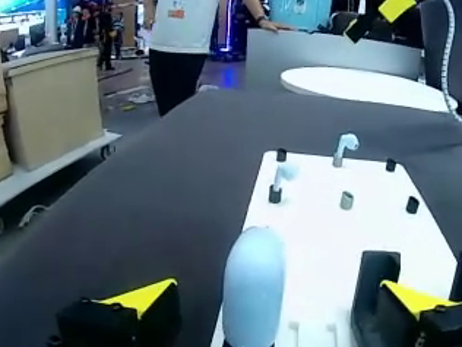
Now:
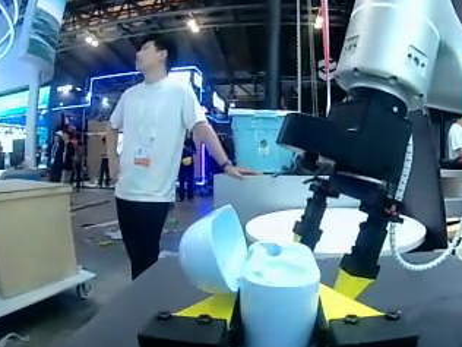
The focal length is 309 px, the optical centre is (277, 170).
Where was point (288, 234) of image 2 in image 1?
[325, 87]
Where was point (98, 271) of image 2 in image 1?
[123, 132]
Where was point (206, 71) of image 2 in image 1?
out of view
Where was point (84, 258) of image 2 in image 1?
[108, 122]
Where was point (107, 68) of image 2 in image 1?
out of view
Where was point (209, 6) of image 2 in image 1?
out of view
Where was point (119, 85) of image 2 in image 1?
out of view
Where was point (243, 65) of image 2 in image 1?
out of view
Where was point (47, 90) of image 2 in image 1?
out of view
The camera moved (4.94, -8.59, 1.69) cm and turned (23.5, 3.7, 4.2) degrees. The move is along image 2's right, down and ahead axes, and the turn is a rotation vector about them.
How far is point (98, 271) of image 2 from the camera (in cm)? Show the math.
In image 1: (123, 132)
Lens distortion: too large to triangulate
Depth by eye ~ 210.8 cm
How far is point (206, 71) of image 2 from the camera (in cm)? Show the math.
In image 1: out of view, so can't triangulate
Depth by eye ~ 578.2 cm
